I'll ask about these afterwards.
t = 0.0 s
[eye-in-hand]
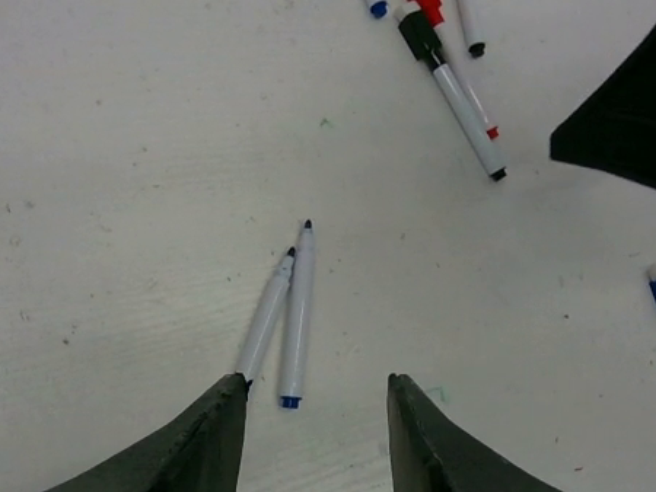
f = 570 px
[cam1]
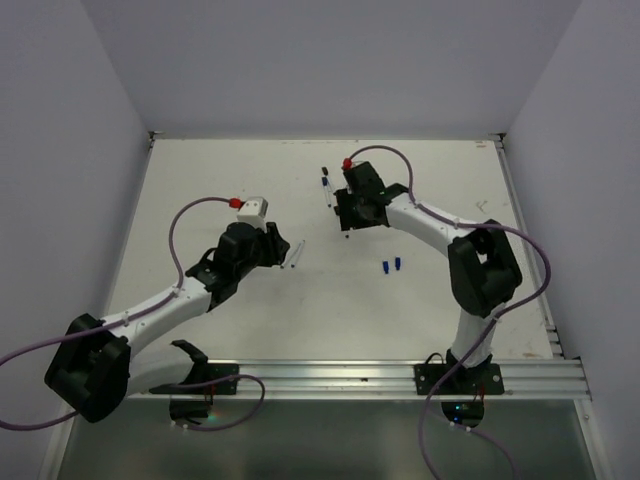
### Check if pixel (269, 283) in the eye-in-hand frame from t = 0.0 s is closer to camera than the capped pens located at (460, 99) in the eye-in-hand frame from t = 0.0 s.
Yes.

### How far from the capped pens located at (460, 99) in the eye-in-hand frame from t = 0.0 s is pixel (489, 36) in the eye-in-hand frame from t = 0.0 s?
5.8 cm.

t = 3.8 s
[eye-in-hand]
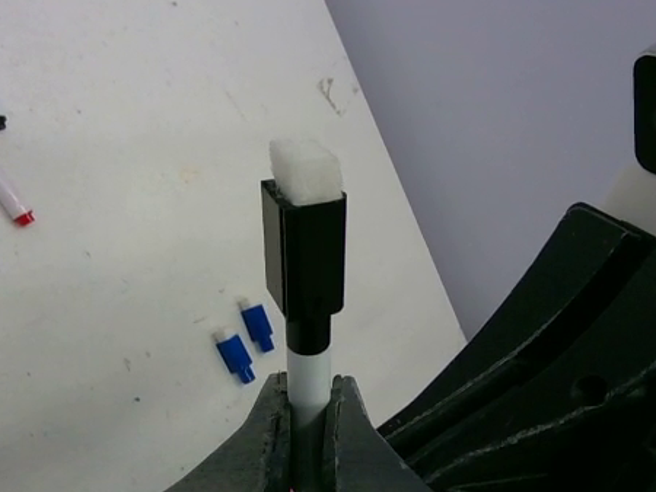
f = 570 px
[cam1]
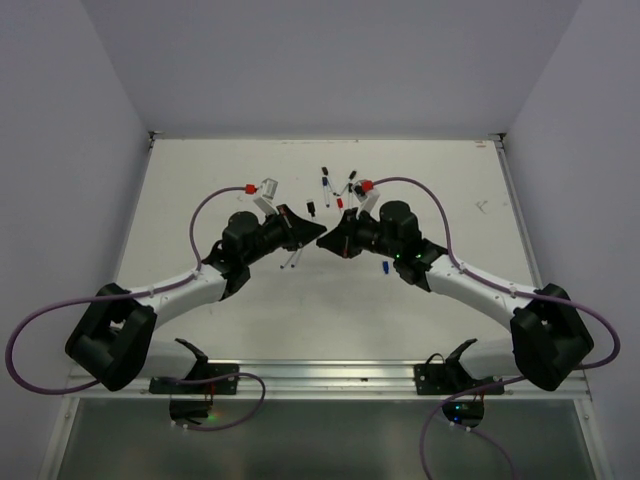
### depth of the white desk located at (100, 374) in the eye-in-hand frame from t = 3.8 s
30.5 cm.

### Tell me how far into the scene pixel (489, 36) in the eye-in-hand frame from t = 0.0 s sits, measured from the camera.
34.8 cm.

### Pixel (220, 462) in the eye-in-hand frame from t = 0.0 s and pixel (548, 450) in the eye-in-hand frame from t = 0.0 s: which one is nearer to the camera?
Pixel (220, 462) in the eye-in-hand frame from t = 0.0 s.

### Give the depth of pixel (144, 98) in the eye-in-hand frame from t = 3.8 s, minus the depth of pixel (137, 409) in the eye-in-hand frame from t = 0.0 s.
17.6 cm.

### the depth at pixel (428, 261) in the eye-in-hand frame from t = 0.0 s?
29.3 cm.

